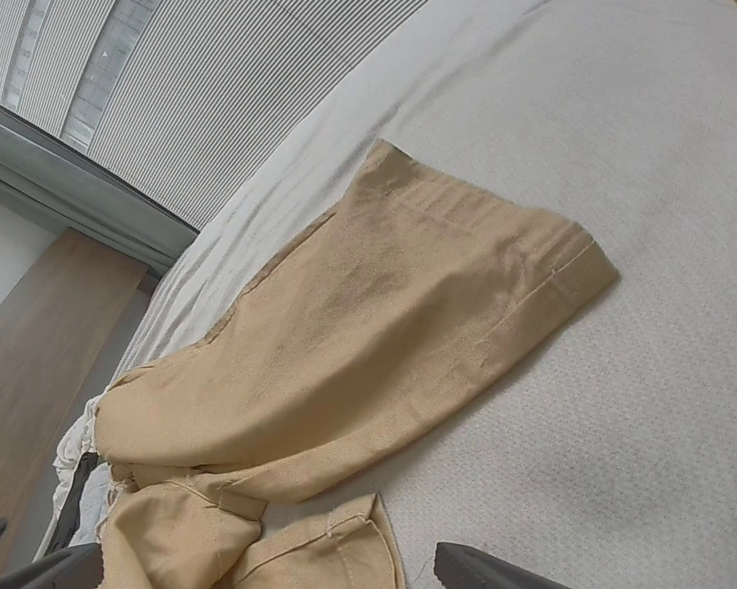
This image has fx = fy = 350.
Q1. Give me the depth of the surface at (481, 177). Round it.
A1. 21 cm

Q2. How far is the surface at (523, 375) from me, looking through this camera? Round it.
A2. 12 cm

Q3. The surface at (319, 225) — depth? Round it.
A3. 32 cm

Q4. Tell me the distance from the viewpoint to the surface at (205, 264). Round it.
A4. 75 cm

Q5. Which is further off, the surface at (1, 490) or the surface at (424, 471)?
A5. the surface at (1, 490)

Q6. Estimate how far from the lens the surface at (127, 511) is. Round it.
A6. 14 cm

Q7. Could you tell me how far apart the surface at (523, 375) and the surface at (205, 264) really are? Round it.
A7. 76 cm

